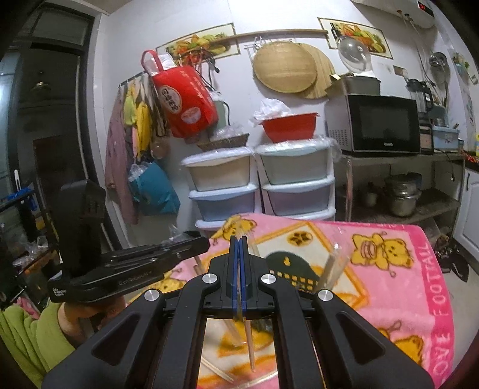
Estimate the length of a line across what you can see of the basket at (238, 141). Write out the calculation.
Real size ~ 23.2 cm
Edges: (200, 148), (247, 139)
Size in pixels = sqrt((247 - 200)**2 + (148 - 139)**2) = 48 px
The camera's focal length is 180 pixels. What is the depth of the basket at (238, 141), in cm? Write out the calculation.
Depth = focal length * real size / size in pixels = 180 * 23.2 / 48 = 87.0 cm
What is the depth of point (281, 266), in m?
0.299
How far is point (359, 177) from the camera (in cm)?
102.6
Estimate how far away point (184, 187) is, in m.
1.226
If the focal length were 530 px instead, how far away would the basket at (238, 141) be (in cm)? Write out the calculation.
Depth = focal length * real size / size in pixels = 530 * 23.2 / 48 = 256.2 cm
